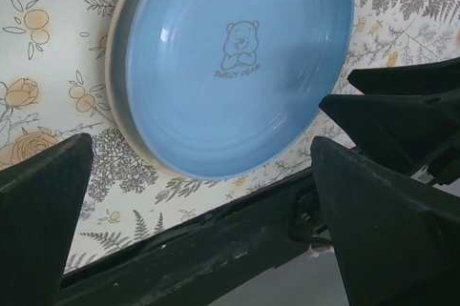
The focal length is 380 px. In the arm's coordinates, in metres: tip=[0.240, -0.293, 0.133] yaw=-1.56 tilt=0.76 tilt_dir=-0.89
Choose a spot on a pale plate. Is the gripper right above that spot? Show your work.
Pale plate: at (118, 58)
Spot straight below the gripper: (93, 65)
Offset right in the picture ≈ 0.008 m
Offset up in the picture ≈ 0.009 m
Picture right, in the arm's axes = (cos(yaw), sin(yaw)) = (cos(-1.56), sin(-1.56)) = (0.011, -1.000)
Picture up, in the arm's axes = (-sin(yaw), cos(yaw)) = (1.000, 0.011)
Move = offset right × picture right + offset up × picture up = 0.008 × (0.011, -1.000) + 0.009 × (1.000, 0.011) = (0.009, -0.008) m
Target = tip + move = (0.240, -0.293) + (0.009, -0.008) = (0.249, -0.301) m
Distance to move = √(0.009² + (-0.008)²) = 0.012 m
Lined up (within 0.02 m)? 0.012 < 0.02, so yes
